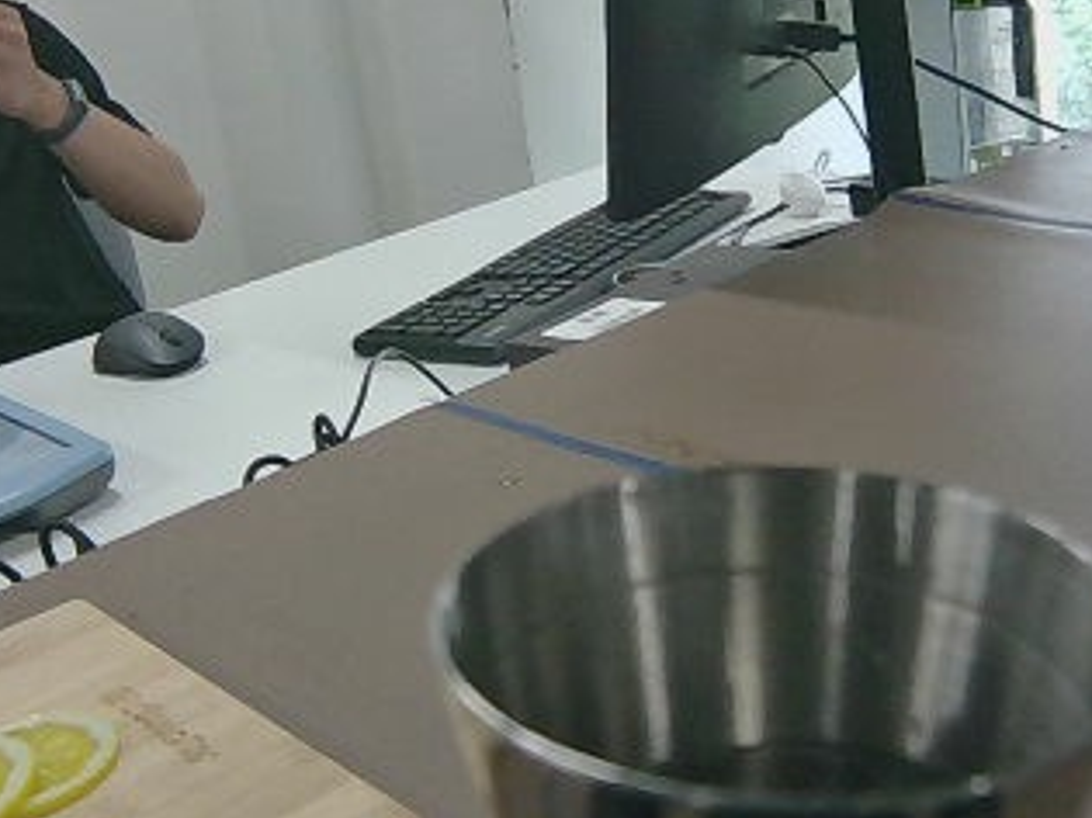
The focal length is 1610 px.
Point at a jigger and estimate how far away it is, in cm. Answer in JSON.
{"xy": [788, 715], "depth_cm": 13.7}
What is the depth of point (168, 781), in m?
0.497
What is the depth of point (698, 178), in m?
1.097
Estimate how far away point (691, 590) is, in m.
0.135
